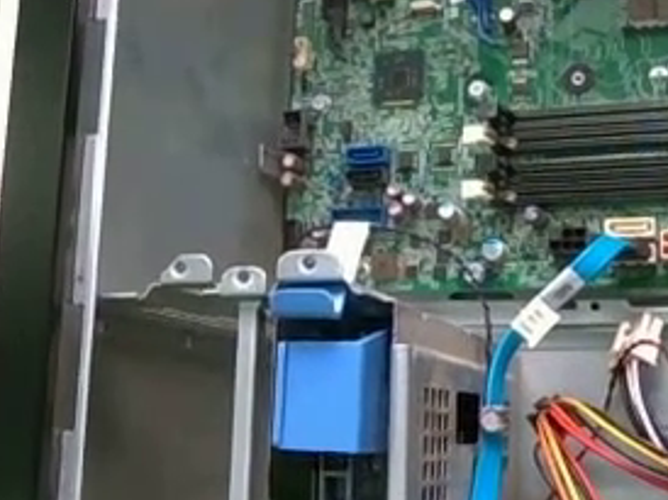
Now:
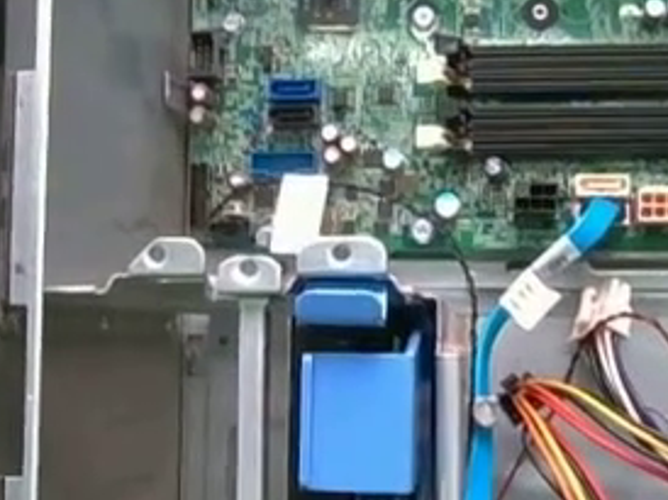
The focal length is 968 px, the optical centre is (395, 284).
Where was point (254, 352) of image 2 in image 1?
[249, 343]
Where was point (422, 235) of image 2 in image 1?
[474, 276]
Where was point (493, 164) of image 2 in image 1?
[531, 211]
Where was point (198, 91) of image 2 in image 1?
[288, 159]
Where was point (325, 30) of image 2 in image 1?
[394, 105]
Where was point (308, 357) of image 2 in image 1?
[283, 344]
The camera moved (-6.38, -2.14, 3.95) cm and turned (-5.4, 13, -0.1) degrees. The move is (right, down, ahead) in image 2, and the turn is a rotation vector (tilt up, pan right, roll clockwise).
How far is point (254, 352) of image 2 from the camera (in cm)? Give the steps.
Match in image 1: (249, 343)
Lens distortion: small
Corrected for the turn = (249, 343) rotated by (5.4, -13, 0.1) degrees = (12, 252)
Parallax in x = 12 - 254 = -242 px
Pixels from centre = 12 - 395 = -383 px
Depth = (focal length · move right - pixels from centre · move ahead) / parallax = (968 · (-6.38) - (-383) · 3.95) / (-242) = (-6175.84 - (-1512.85)) / (-242) = -4662.99 / (-242) = 19.3 cm
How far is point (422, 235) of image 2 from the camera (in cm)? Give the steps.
Match in image 1: (474, 276)
Lens distortion: small
Corrected for the turn = (474, 276) rotated by (5.4, -13, 0.1) degrees = (253, 184)
Parallax in x = 253 - 422 = -169 px
Pixels from centre = 253 - 395 = -142 px
Depth = (focal length · move right - pixels from centre · move ahead) / parallax = (968 · (-6.38) - (-142) · 3.95) / (-169) = (-6175.84 - (-560.9)) / (-169) = -5614.94 / (-169) = 33.2 cm
